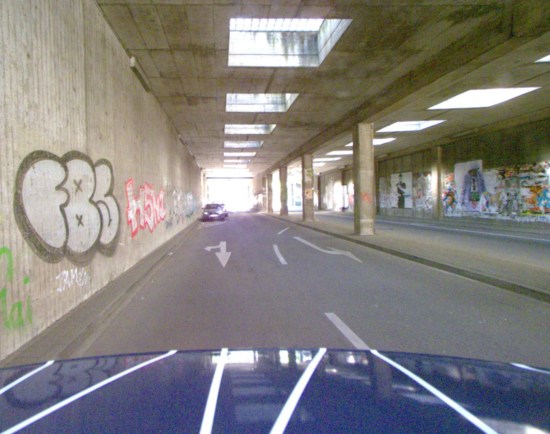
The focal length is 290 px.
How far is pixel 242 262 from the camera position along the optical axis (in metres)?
7.84

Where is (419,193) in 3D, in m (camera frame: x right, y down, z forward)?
(9.43, -1.65, 21.69)

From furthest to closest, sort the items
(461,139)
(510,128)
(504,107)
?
(461,139)
(510,128)
(504,107)

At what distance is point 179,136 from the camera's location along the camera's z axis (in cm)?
1378

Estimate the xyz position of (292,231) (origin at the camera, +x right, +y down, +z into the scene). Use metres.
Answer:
(0.68, 0.70, 15.08)

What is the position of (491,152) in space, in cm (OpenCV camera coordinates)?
(1038, -326, 1639)

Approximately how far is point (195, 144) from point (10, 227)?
1453 centimetres

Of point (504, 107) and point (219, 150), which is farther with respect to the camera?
point (219, 150)

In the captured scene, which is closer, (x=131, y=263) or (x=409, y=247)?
(x=131, y=263)

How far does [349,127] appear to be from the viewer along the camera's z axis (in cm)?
1172

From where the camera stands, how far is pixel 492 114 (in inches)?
525

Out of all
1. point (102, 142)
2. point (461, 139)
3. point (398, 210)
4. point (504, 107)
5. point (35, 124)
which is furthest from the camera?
point (398, 210)

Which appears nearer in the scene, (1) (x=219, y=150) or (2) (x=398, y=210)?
(1) (x=219, y=150)

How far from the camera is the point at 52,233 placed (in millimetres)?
3191

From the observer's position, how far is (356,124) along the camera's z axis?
11175mm

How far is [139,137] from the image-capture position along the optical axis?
6953 millimetres

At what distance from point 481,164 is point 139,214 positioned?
17294mm

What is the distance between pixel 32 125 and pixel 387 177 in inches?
999

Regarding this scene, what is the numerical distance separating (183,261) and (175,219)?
498 centimetres

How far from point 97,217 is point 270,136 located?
11370mm

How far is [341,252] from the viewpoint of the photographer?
9.21m

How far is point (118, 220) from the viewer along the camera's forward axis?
5.46m

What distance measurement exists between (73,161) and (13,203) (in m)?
1.35
